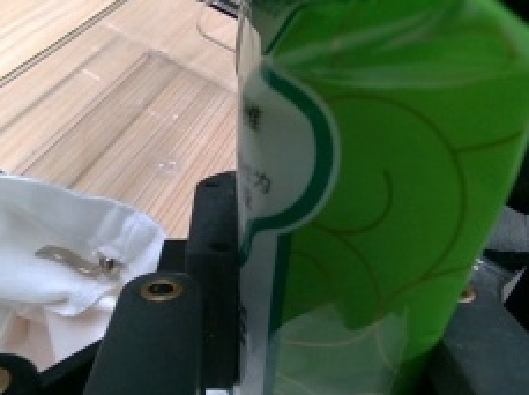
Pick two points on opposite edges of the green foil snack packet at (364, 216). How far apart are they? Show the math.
True span ≈ 3.0 cm
Edges: (242, 216), (496, 218)
Apparent span = √((496 - 242)² + (218 - 216)²) = 254 px
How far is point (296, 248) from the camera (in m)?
0.06
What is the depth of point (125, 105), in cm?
39.4
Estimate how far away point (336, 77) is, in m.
0.05
